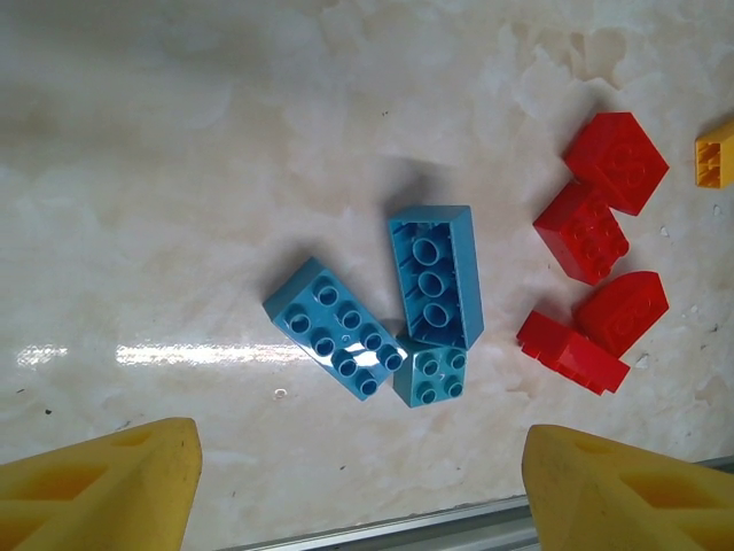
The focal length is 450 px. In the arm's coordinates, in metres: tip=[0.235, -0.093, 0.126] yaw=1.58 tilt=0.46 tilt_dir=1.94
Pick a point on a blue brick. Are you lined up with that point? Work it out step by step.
Blue brick: pixel (312, 309)
Where the gripper would land: (250, 286)
Offset right in the picture ≈ 0.021 m
Offset up in the picture ≈ -0.006 m
Picture right, in the arm's axes = (cos(yaw), sin(yaw)) = (cos(1.58), sin(1.58)) = (-0.009, 1.000)
Picture up, in the arm's axes = (-sin(yaw), cos(yaw)) = (-1.000, -0.009)
Move = offset right × picture right + offset up × picture up = 0.021 × (-0.009, 1.000) + (-0.006) × (-1.000, -0.009) = (0.006, 0.021) m
New position = tip + move = (0.235, -0.093) + (0.006, 0.021) = (0.241, -0.072) m
Length of the move = √(0.006² + 0.021²) = 0.022 m
Lined up (within 0.02 m)? 0.022 ≥ 0.02, so no
